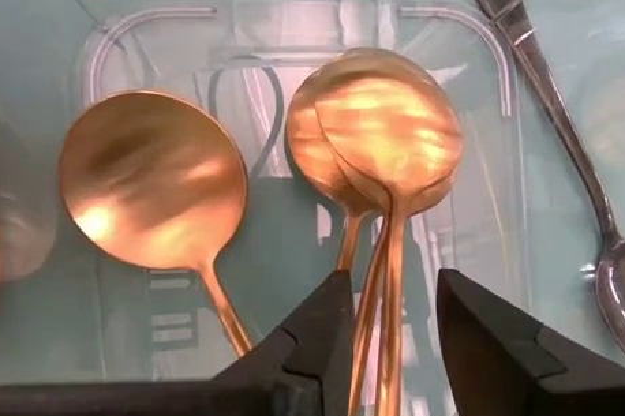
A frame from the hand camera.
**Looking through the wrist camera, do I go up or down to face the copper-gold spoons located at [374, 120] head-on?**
Up

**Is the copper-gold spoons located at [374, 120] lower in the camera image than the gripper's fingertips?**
No

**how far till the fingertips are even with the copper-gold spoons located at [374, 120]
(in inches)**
Around 1.6 inches

